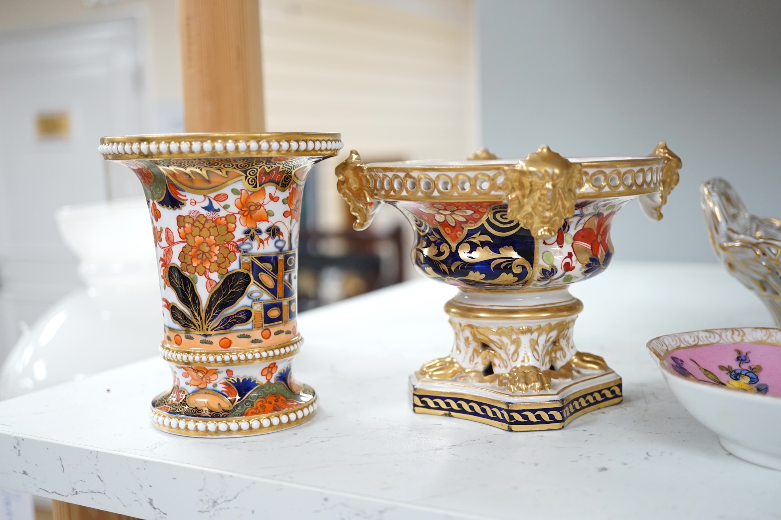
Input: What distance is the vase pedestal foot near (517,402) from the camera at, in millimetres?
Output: around 480 millimetres
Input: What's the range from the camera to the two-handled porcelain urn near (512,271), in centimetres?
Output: around 47.6 centimetres
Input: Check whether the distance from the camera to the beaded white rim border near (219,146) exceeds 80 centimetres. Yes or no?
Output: no
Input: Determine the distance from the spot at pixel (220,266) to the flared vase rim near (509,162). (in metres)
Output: around 0.133 metres
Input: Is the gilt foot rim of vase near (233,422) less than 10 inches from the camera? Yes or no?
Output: no
